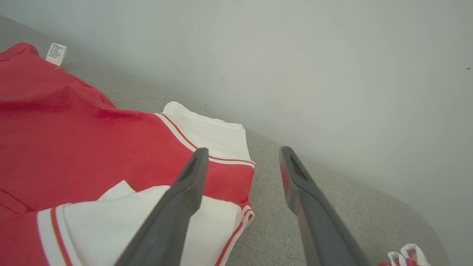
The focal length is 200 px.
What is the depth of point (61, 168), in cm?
18.5
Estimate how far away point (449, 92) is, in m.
0.33
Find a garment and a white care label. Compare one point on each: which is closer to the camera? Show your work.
Garment: at (85, 156), depth: about 20.2 cm
White care label: at (58, 49), depth: about 28.5 cm
Compare the depths: 20.2 < 28.5
Answer: garment
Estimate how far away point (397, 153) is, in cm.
41.3
